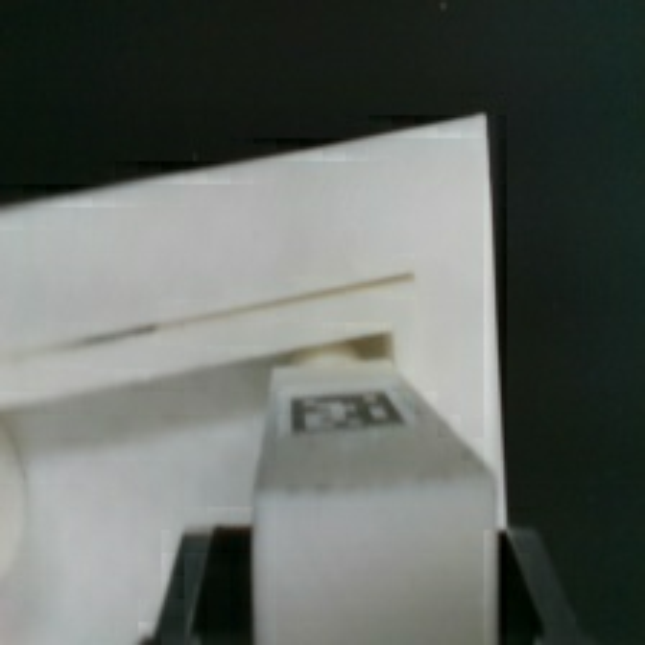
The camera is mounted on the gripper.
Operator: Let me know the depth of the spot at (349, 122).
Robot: 13.9 centimetres.
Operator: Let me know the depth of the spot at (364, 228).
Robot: 11.3 centimetres.
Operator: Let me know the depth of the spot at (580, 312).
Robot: 14.5 centimetres.
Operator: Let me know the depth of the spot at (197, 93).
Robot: 13.8 centimetres.
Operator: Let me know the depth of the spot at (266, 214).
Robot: 11.2 centimetres.
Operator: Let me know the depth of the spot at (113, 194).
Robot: 11.2 centimetres.
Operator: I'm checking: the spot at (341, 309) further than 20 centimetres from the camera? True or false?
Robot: False.
